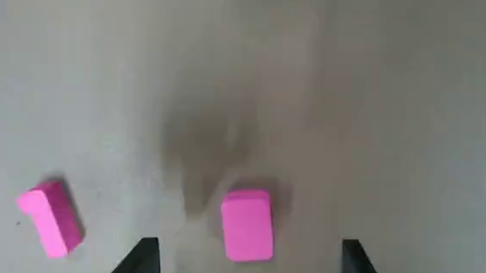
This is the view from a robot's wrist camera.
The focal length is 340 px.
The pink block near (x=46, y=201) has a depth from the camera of 6.4 in.
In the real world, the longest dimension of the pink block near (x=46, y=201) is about 1.4 in.
